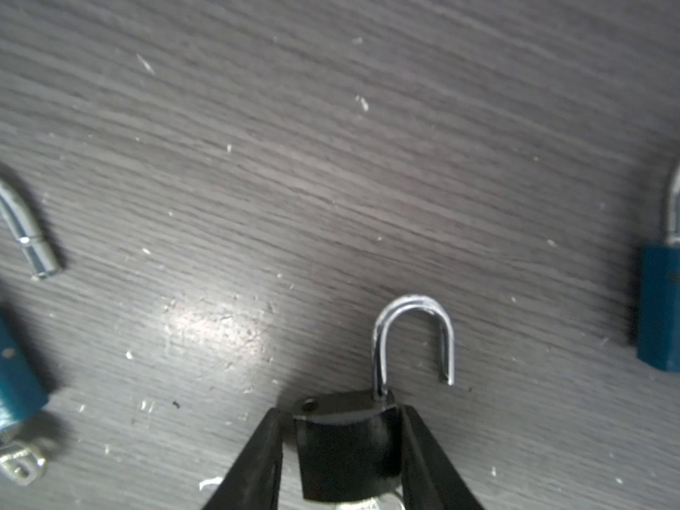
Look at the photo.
| Euclidean the surface at (487,207)–the surface at (42,86) | 0.132m. |
| real distance the surface at (588,99) to the surface at (290,250) | 0.095m. |
| the surface at (283,411) / the surface at (159,91) distance | 0.099m. |
| the surface at (290,250) observed depth | 0.088m. |
| lens-to-surface at (33,24) distance | 0.079m. |
